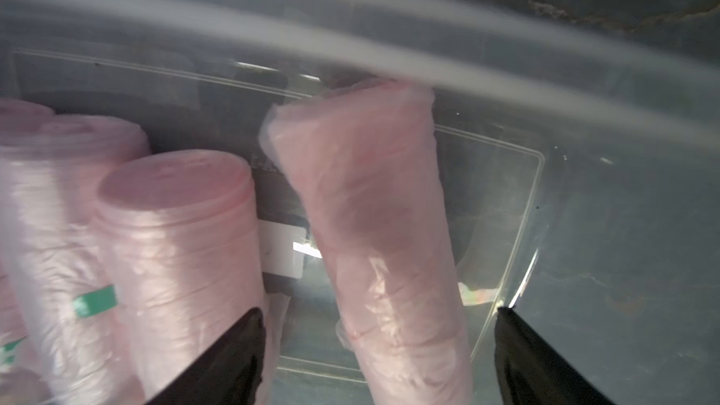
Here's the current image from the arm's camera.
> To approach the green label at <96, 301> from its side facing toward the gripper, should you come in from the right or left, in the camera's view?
right
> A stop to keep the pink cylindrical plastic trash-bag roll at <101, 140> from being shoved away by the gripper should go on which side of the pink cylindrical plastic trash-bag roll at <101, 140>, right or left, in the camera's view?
left
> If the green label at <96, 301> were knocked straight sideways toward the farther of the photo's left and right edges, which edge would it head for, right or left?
right
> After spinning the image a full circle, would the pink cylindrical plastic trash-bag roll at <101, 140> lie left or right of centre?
left
